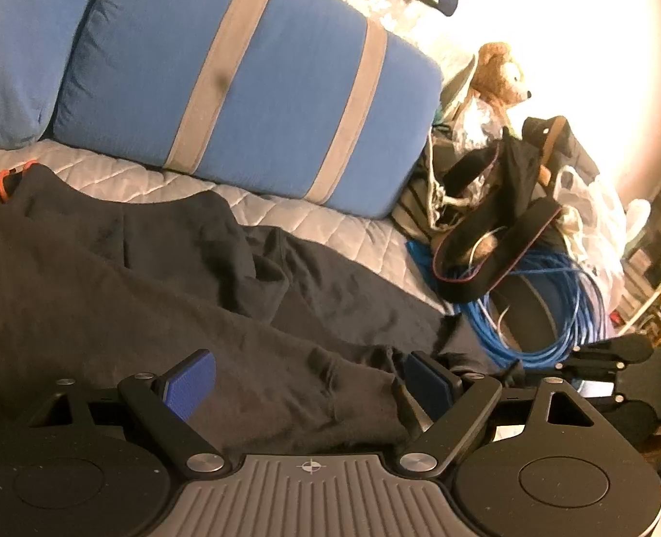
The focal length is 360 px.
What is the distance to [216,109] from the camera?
0.379 m

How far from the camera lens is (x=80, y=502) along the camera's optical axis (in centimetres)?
4.1

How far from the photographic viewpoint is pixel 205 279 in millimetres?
280

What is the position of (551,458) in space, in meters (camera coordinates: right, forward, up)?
(0.047, 0.057, -0.039)

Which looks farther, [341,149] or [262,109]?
[341,149]

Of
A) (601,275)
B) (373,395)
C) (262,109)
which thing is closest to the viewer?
(373,395)

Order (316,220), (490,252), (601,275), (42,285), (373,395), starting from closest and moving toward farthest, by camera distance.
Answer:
(42,285)
(373,395)
(316,220)
(490,252)
(601,275)

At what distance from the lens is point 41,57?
0.238m

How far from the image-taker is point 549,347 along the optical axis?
1.561ft

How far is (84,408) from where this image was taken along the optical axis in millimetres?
70

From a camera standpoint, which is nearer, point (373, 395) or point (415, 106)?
point (373, 395)

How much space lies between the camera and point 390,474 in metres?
0.058

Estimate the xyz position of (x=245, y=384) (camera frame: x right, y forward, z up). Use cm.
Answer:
(-5.6, 22.8, -7.7)

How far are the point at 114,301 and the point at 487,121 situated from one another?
678 mm

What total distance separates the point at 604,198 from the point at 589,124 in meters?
0.831

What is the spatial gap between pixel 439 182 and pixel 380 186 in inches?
4.60

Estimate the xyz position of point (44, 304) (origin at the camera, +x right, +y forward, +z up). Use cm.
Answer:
(-17.7, 17.1, -2.1)

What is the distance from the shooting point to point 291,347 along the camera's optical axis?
0.271 metres

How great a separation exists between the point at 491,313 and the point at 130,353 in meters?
0.526

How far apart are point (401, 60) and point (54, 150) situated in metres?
0.489

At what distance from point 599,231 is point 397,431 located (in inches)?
30.94

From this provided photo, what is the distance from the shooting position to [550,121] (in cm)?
83.8
